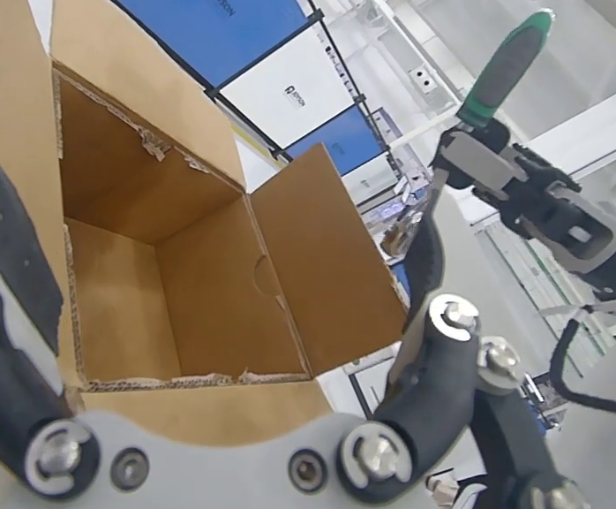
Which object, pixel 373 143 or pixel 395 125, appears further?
pixel 395 125

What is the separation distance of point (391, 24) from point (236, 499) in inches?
290.51

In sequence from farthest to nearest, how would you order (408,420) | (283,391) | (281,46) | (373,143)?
(373,143)
(281,46)
(283,391)
(408,420)

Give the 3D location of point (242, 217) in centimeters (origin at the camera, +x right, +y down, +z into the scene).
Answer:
(-8.0, -4.5, 53.0)

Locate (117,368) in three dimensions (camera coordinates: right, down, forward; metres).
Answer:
(-0.186, 0.116, 0.414)

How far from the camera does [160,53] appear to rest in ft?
1.35

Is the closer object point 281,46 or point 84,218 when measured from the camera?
point 84,218

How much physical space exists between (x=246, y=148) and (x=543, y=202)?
3.54m

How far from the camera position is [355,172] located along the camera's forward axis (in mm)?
5507

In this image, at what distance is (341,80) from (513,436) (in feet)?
13.28

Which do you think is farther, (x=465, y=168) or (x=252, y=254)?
(x=252, y=254)

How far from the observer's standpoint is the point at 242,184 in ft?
1.71

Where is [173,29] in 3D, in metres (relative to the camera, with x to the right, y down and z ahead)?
(-0.889, -1.530, 2.578)

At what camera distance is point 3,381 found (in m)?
0.07

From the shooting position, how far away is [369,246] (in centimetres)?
47.2

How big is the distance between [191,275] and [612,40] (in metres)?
7.02

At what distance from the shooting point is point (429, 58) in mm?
6567

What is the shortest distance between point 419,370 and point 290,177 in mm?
456

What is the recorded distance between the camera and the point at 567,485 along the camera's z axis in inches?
3.32

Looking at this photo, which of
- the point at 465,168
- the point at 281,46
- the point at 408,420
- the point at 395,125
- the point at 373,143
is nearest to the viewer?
the point at 408,420

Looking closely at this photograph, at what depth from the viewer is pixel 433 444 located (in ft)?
0.25

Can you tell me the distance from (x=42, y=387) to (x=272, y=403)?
11.40 inches

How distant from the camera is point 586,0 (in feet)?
18.22
